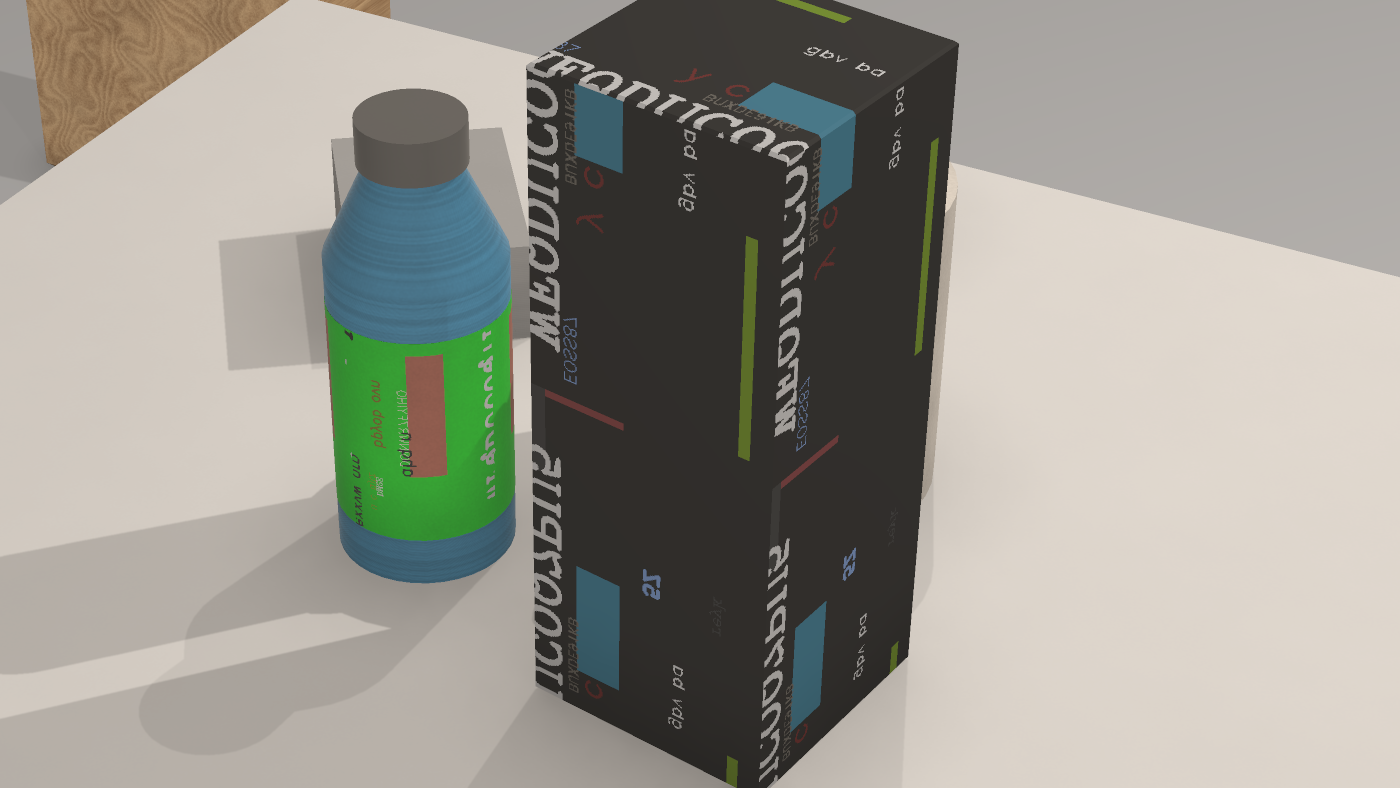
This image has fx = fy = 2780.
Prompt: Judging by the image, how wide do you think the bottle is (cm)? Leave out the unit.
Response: 4.9

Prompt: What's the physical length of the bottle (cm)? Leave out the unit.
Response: 14.0

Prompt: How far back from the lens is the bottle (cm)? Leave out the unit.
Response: 73.0

